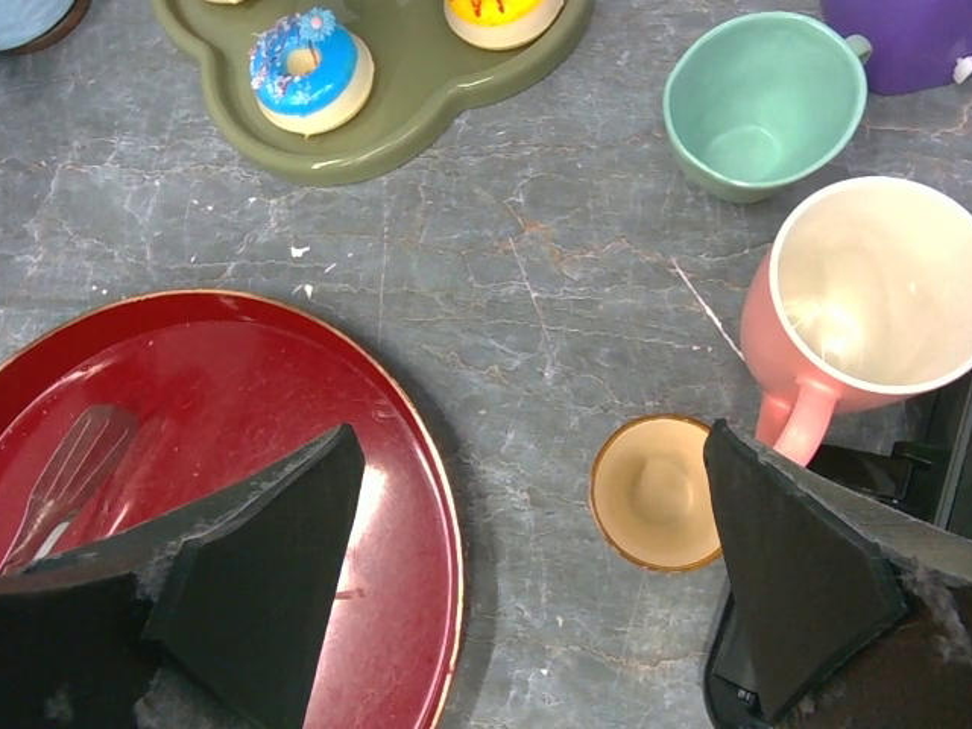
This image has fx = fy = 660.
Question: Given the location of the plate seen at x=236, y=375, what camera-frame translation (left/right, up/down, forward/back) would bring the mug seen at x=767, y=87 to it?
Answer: 28.4 centimeters to the left, 15.1 centimeters down, 1.4 centimeters forward

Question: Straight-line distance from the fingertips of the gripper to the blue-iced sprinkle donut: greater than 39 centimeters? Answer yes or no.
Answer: no

